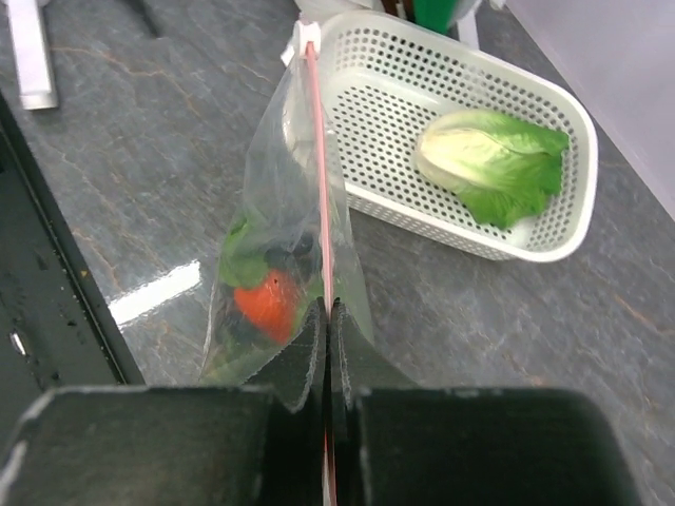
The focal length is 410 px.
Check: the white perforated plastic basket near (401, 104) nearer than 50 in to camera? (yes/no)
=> yes
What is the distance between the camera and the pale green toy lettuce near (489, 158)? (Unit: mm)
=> 453 mm.
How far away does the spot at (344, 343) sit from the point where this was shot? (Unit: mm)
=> 103 mm or so.
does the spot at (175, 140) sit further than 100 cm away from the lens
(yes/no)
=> no
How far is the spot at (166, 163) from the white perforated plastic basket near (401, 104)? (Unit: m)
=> The distance is about 0.310 m.
